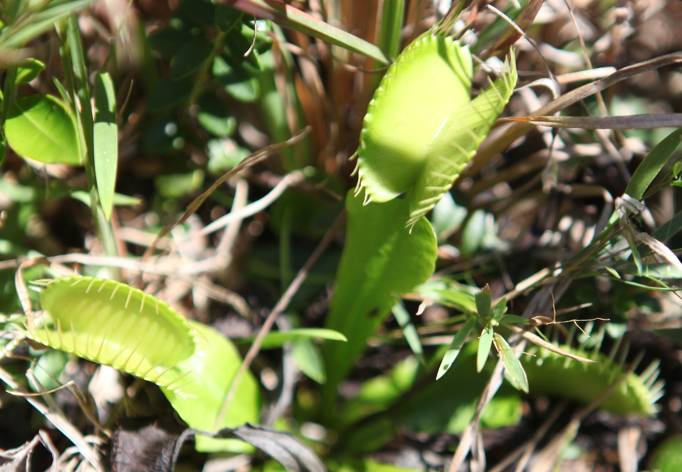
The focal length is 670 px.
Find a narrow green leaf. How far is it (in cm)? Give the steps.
Position in the image: (373, 277)
Edges: (328, 399), (404, 201)
Apparent size = sqrt((404 - 328)**2 + (399 - 201)**2) = 212 px
True size ~ 4.6 cm
Distance from the camera = focal length * true size / apparent size = 670 * 4.6 / 212 = 14.5 cm
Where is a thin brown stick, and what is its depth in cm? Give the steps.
Position in the image: (278, 312)
Edges: (214, 428), (343, 211)
Apparent size = sqrt((343 - 214)**2 + (428 - 211)**2) = 252 px
True size ~ 5.8 cm
Distance from the camera = focal length * true size / apparent size = 670 * 5.8 / 252 = 15.4 cm
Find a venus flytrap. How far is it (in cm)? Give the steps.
Position in the image: (411, 168)
Edges: (326, 405), (447, 21)
Apparent size = sqrt((447 - 326)**2 + (405 - 21)**2) = 403 px
True size ~ 7.1 cm
Distance from the camera = focal length * true size / apparent size = 670 * 7.1 / 403 = 11.8 cm
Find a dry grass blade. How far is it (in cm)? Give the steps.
Position in the image: (224, 179)
Edges: (142, 258), (309, 126)
Apparent size = sqrt((309 - 142)**2 + (258 - 126)**2) = 213 px
True size ~ 4.2 cm
Distance from the camera = focal length * true size / apparent size = 670 * 4.2 / 213 = 13.2 cm
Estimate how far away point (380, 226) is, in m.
0.14
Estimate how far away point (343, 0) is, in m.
0.16
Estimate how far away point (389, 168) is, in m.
0.12
